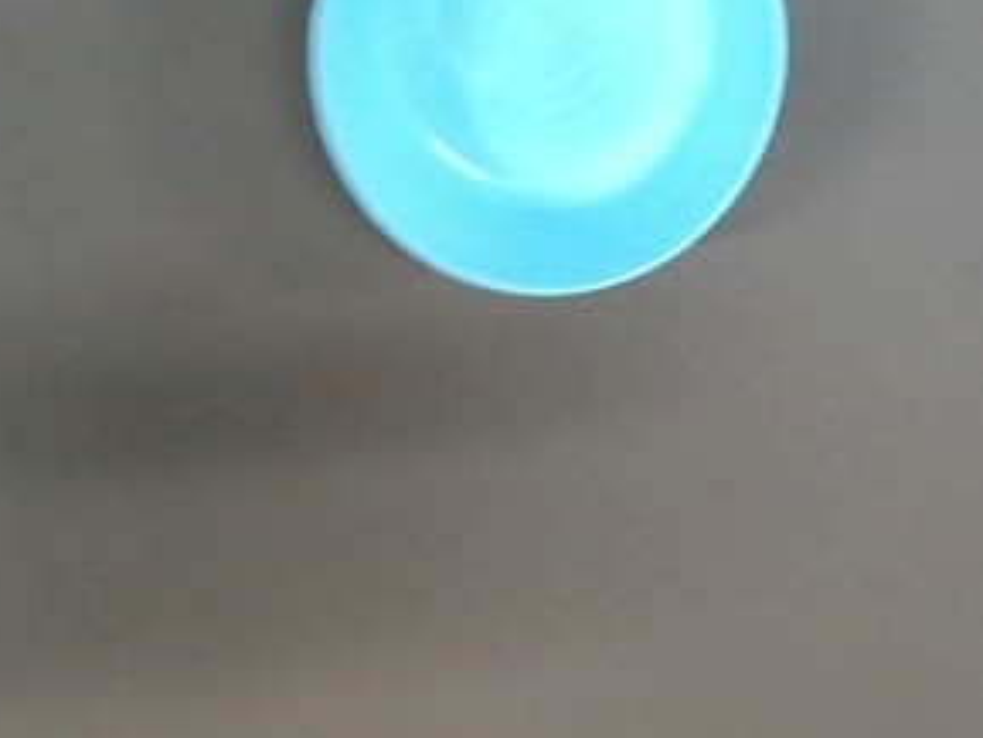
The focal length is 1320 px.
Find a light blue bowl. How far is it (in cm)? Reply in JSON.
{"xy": [545, 25], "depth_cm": 37.0}
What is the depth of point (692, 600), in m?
0.462
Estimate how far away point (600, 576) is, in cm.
45.8
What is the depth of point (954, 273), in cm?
40.2
